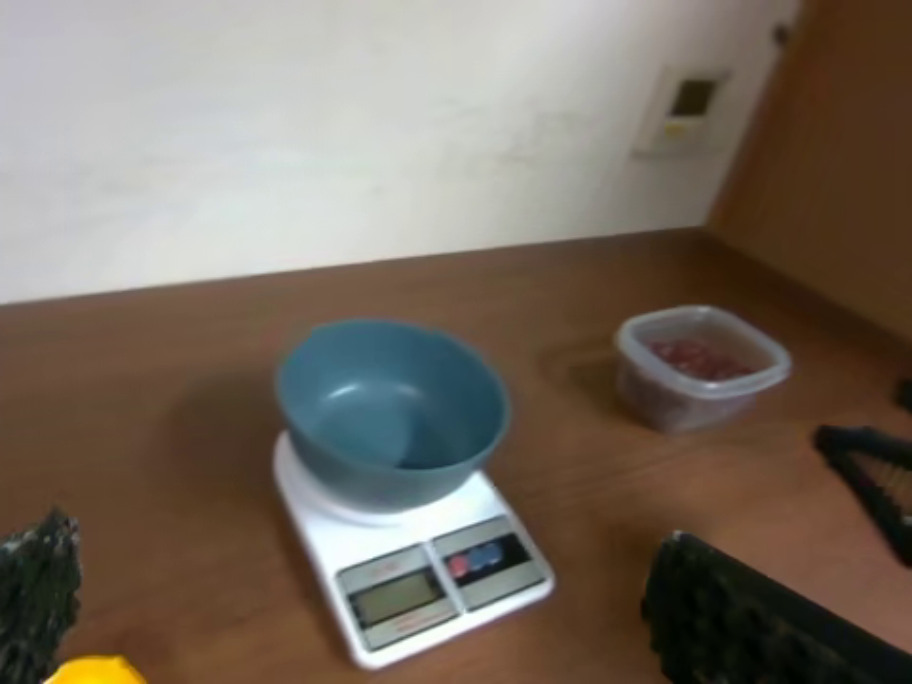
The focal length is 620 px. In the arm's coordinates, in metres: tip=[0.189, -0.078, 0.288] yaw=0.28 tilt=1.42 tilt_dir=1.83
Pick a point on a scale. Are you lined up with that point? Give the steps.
Scale: pixel (430, 569)
Where the gripper would land if lowered vertically: below the image
Error right in the image ≈ 0.073 m
Error up in the image ≈ 0.201 m
Image right, in the arm's axes = (cos(yaw), sin(yaw)) = (cos(0.28), sin(0.28)) = (0.961, 0.276)
Image up, in the arm's axes = (-sin(yaw), cos(yaw)) = (-0.276, 0.961)
Move = error right × image right + error up × image up = 0.073 × (0.961, 0.276) + 0.201 × (-0.276, 0.961) = (0.015, 0.213) m
New position = tip + move = (0.189, -0.078) + (0.015, 0.213) = (0.204, 0.135) m
Distance to move = √(0.015² + 0.213²) = 0.214 m
Lined up (within 0.02 m)? 0.214 ≥ 0.02, so no
